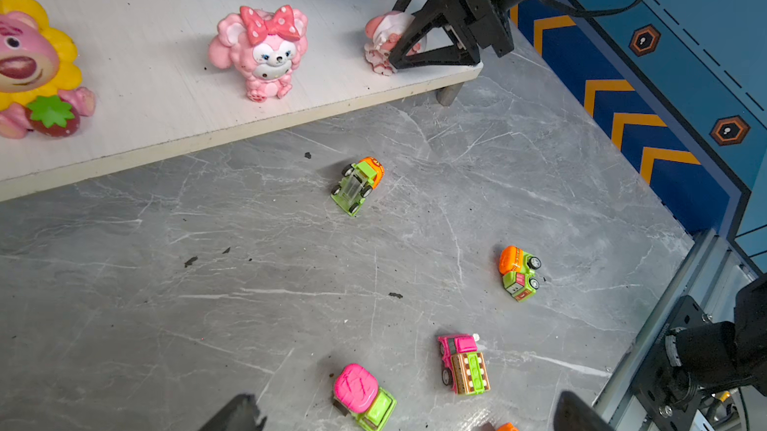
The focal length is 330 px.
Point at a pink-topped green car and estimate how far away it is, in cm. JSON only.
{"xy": [465, 377], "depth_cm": 27.0}
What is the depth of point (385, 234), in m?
0.336
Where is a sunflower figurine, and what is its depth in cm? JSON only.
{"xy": [18, 89], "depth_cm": 17.6}
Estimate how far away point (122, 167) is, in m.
0.220
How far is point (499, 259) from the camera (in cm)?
37.9
